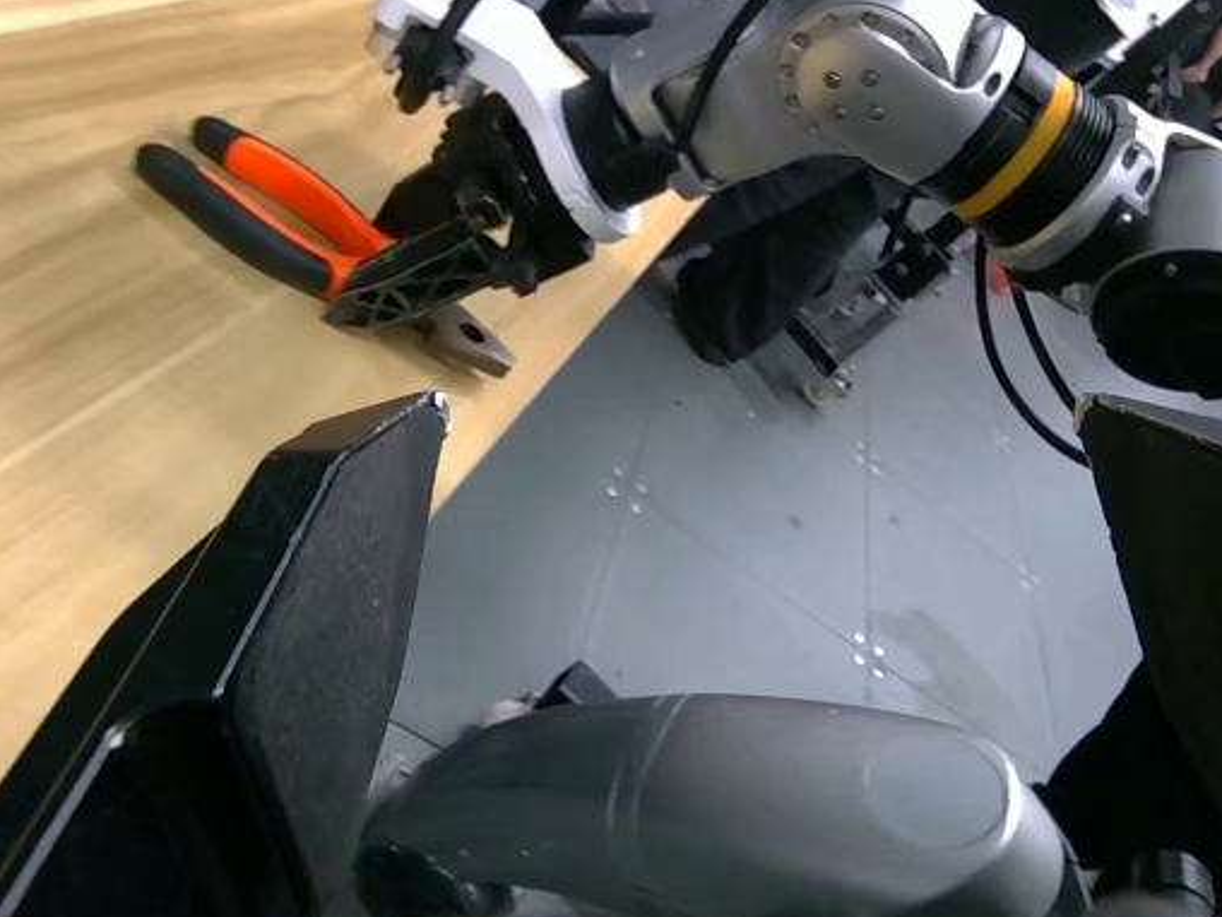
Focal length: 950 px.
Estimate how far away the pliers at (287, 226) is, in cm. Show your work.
Actual size ≈ 13.8 cm
Endpoints: (138, 150), (485, 327)
Size in pixels = sqrt((485 - 138)^2 + (327 - 150)^2) = 390 px
Distance from the camera = focal length * actual size / size in pixels = 950 * 13.8 / 390 = 33.6 cm
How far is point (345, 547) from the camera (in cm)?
7.7
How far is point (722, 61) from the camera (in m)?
0.304
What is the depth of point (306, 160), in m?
0.394
